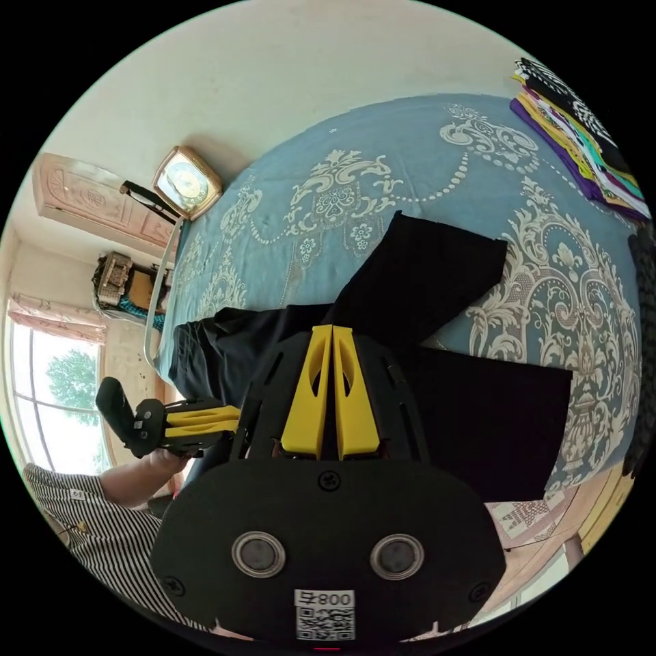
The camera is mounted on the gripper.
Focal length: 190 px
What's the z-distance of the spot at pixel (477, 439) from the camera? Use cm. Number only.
12.7
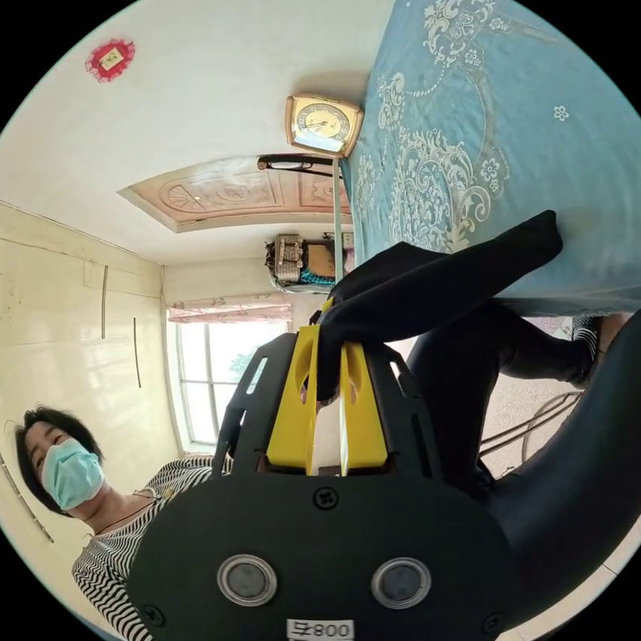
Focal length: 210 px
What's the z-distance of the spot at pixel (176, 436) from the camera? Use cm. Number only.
243.4
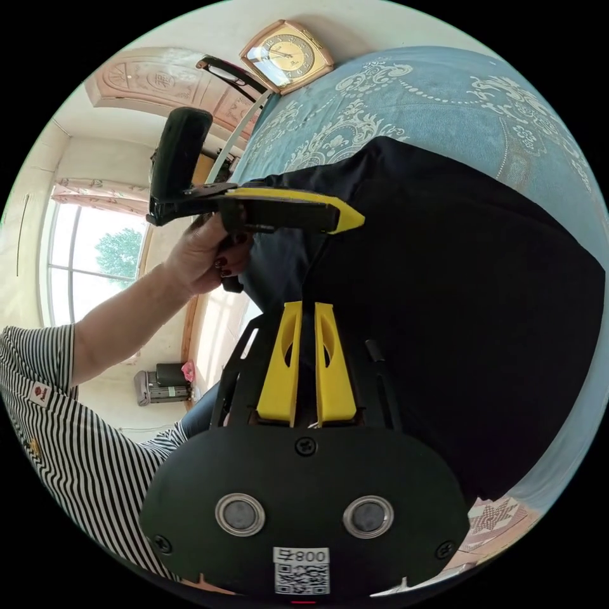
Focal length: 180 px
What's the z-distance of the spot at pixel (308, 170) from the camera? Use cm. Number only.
19.1
